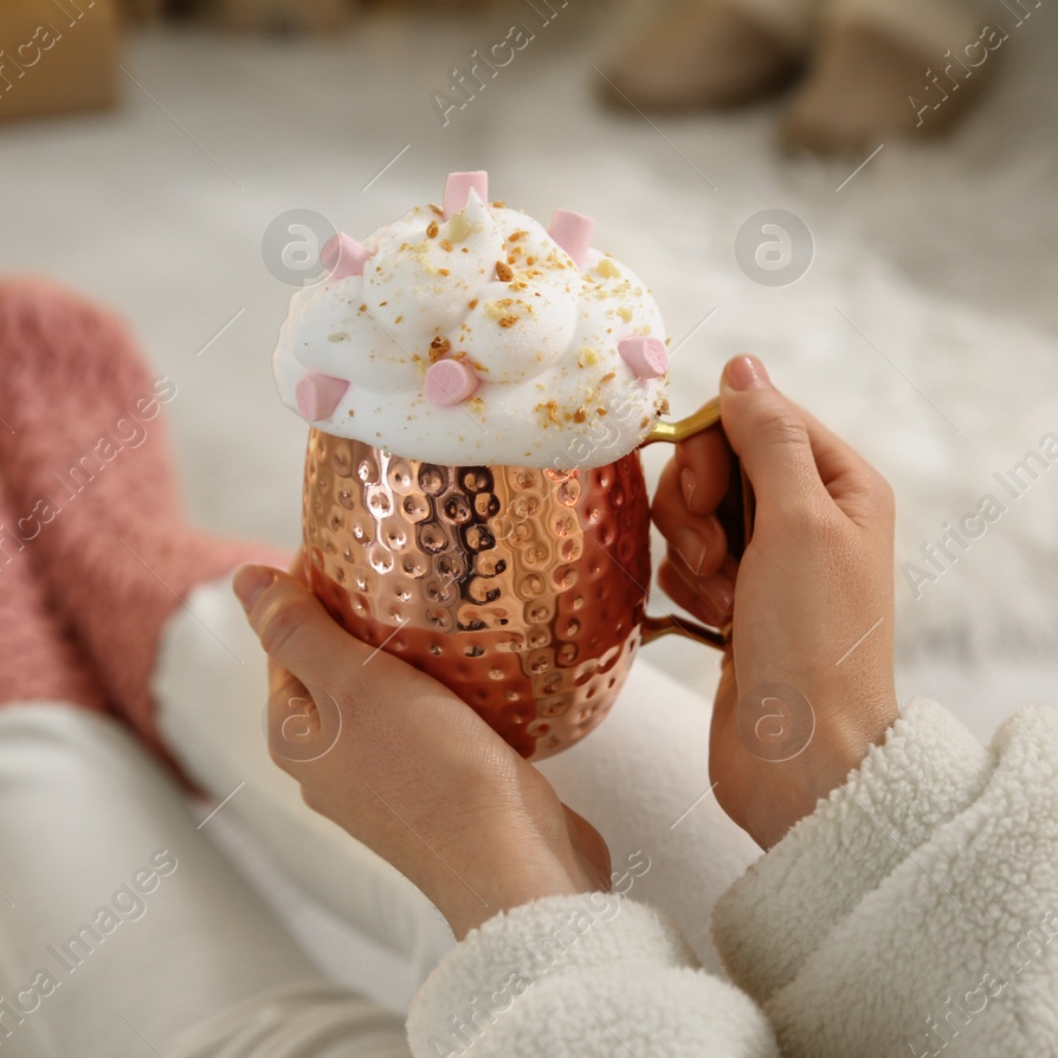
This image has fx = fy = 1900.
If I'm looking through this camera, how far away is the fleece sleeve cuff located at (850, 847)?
56.6 cm
